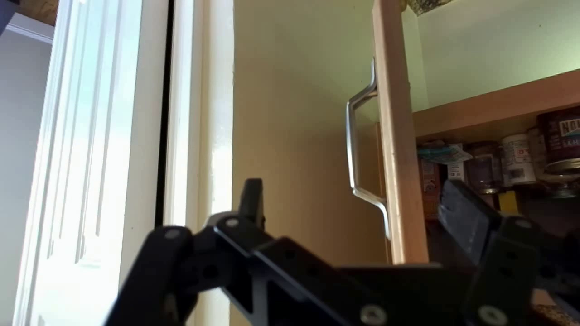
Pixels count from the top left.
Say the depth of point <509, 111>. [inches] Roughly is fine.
17 inches
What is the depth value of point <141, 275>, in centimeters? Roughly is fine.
9 centimeters
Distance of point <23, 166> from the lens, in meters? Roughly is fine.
2.16 meters
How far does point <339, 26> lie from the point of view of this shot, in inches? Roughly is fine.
21 inches
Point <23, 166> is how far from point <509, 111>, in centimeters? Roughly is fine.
267 centimeters
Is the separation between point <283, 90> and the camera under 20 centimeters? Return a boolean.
False
